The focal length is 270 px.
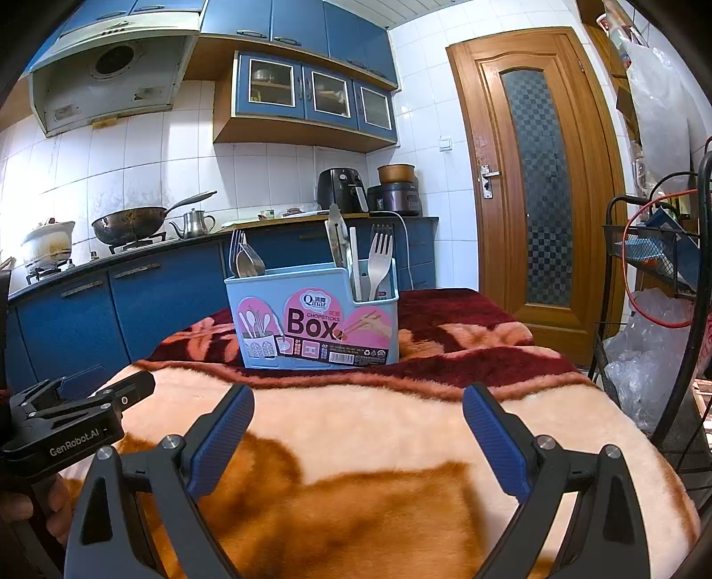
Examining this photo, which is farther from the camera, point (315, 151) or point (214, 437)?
point (315, 151)

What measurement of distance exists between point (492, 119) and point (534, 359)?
1396mm

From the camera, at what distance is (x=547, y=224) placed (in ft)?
3.46

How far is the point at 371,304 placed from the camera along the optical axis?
0.27 metres

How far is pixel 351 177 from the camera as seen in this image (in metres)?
1.30

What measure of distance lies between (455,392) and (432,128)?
1.68 metres

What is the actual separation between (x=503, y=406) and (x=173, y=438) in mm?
216

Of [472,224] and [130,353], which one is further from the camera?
[472,224]

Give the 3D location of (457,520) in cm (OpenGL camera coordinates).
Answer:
(5.1, -10.8, -10.1)

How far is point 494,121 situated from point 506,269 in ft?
2.61

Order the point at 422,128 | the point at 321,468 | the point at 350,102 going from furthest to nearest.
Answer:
the point at 422,128 → the point at 350,102 → the point at 321,468

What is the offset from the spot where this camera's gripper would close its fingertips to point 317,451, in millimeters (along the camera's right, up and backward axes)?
(-28, -61, -40)

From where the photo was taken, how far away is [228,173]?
1.16 m

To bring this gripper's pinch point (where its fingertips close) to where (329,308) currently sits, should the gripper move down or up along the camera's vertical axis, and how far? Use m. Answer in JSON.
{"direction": "up", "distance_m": 0.037}

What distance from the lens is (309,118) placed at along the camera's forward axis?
1084 mm

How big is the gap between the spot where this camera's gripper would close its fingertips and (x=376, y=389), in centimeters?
11.7

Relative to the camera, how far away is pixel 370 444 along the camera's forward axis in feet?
0.56

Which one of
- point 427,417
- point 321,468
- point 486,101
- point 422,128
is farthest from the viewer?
point 422,128

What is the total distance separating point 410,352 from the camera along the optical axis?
32.4 centimetres

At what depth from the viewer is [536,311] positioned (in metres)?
1.20

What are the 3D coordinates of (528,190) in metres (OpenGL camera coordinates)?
(0.849, 0.586, -1.060)

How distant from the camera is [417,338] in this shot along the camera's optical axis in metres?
0.34

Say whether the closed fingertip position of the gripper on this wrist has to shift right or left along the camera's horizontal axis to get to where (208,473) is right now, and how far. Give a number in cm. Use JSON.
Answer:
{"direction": "left", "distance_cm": 4.7}

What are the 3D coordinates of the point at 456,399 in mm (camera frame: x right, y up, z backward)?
(82, -75, -208)

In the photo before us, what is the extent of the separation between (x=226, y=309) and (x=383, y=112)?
5.234 ft

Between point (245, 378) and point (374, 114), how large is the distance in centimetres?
169.5

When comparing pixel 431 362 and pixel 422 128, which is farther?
pixel 422 128
